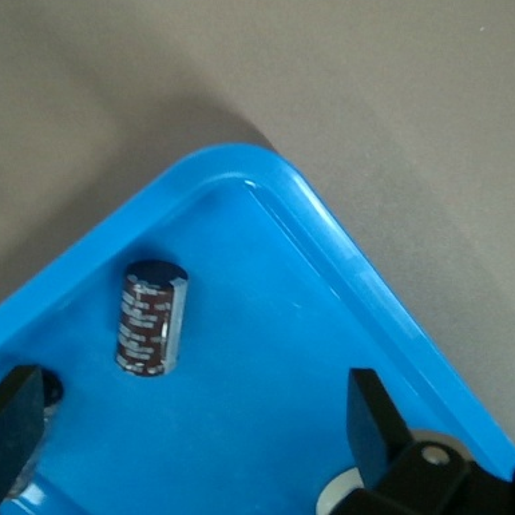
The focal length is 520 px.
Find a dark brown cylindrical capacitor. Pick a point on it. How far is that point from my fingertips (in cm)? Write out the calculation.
Where the fingertips would meet: pixel (195, 395), depth ≈ 16.4 cm
Dark brown cylindrical capacitor: pixel (153, 284), depth ≈ 22.3 cm
Ahead = object depth - fingertip depth = 22.3 - 16.4 = 5.9 cm
Right of the fingertips ≈ -2.2 cm
Down from the fingertips ≈ -2.6 cm
Total distance = sqrt(ahead^2 + right^2 + down^2) = sqrt(5.9^2 + (-2.2)^2 + (-2.6)^2) = 6.8 cm
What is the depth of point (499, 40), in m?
0.23
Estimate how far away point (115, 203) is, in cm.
24.1
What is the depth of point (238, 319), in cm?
26.0
